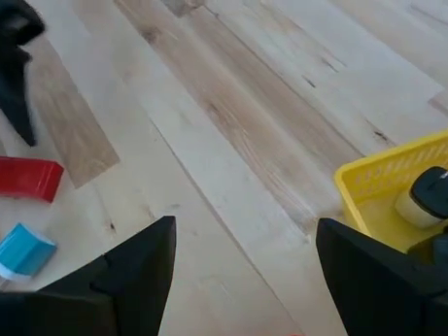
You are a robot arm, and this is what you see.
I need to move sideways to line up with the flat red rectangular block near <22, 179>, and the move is 17.9cm to the left.
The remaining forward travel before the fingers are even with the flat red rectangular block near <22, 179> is 15.7cm.
